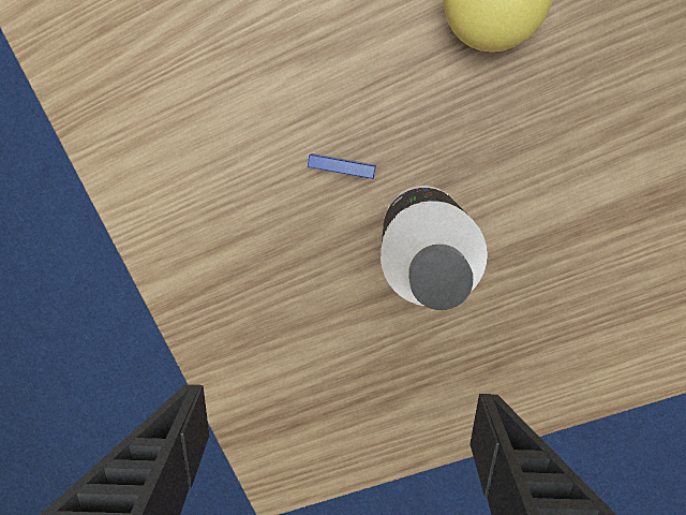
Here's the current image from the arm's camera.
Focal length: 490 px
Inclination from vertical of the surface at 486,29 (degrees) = 38
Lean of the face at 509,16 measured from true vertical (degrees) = 54
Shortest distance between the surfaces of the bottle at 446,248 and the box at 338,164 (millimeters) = 22
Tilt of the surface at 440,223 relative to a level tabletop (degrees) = 61
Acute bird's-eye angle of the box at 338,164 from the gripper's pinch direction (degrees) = 8
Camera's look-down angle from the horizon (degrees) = 75
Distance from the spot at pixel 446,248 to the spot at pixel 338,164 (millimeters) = 152
